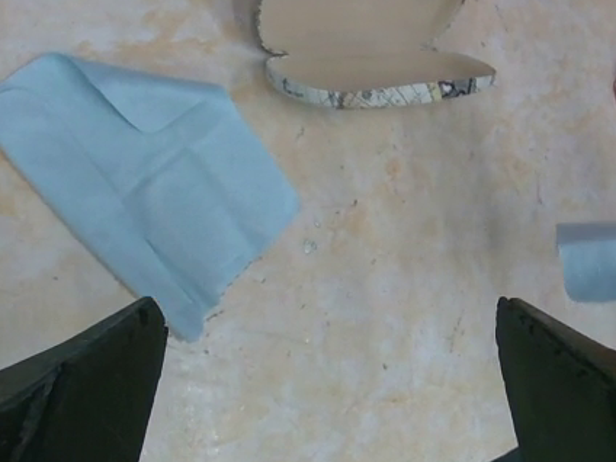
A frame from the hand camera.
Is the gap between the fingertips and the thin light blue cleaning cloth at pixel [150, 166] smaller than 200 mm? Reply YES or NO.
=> YES
